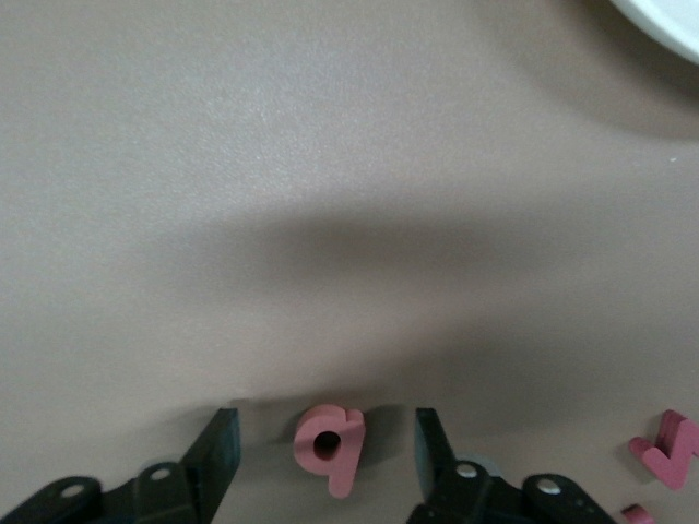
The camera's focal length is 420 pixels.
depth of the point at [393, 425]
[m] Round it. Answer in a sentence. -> In camera coordinates, the point at [393, 425] has a depth of 0.16 meters.
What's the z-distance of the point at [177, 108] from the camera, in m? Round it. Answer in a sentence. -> The camera is separated from the point at [177, 108] by 0.14 meters.
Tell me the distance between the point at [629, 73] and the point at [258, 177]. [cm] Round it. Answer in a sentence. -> In the real scene, the point at [629, 73] and the point at [258, 177] are separated by 13 centimeters, point to point.
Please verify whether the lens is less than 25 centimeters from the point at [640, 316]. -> yes
